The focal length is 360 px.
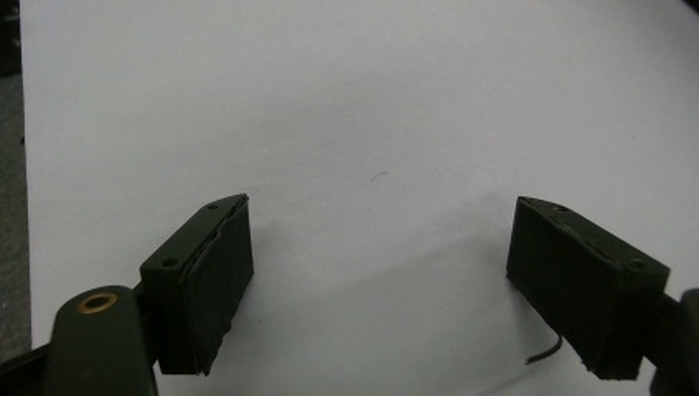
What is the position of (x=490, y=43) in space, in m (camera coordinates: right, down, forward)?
(0.054, -0.060, 0.137)

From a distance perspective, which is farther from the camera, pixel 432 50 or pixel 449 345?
pixel 432 50

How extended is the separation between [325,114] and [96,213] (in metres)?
0.08

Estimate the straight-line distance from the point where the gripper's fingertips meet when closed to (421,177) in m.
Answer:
0.02

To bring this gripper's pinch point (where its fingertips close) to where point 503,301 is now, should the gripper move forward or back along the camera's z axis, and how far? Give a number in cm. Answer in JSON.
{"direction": "back", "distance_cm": 2.3}

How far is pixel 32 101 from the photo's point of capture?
0.13 m

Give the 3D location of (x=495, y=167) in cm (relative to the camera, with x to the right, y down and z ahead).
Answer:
(4.8, -1.0, 11.7)

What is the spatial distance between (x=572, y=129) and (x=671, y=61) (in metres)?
0.05

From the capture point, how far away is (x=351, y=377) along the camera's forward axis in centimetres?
8.3

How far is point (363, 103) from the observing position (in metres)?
0.13

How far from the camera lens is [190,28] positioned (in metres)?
0.14

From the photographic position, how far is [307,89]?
13.0 cm

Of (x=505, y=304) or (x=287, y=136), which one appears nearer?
(x=505, y=304)

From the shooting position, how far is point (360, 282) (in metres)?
0.09

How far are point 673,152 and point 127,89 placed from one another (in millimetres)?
191

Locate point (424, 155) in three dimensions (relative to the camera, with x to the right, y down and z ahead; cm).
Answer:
(2.5, -1.4, 11.9)

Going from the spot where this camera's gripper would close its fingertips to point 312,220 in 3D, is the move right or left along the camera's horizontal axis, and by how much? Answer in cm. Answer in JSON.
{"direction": "left", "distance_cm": 2.0}

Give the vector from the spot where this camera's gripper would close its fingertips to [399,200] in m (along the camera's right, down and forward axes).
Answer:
(0.004, -0.007, -0.014)

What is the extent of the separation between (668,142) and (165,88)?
6.97 inches

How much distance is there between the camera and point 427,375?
0.294 feet

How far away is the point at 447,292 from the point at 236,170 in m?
0.08

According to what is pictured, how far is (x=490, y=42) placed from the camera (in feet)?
0.45

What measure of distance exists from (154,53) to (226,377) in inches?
4.70

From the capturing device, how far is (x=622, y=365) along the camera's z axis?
65 mm

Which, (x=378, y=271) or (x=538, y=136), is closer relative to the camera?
(x=378, y=271)
